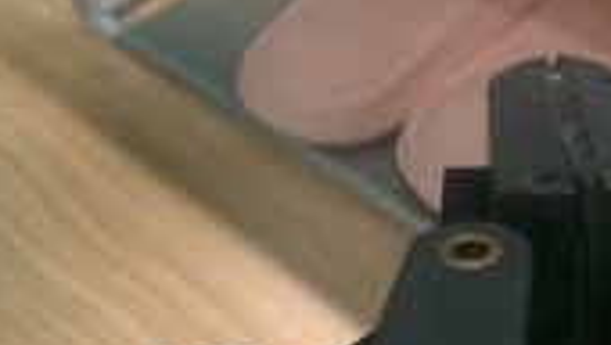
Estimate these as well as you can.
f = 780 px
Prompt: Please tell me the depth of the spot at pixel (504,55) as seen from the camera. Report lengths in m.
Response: Maybe 0.334 metres.

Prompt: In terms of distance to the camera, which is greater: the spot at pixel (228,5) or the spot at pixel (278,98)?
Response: the spot at pixel (228,5)

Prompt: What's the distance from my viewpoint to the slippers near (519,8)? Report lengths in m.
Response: Maybe 0.354 metres.

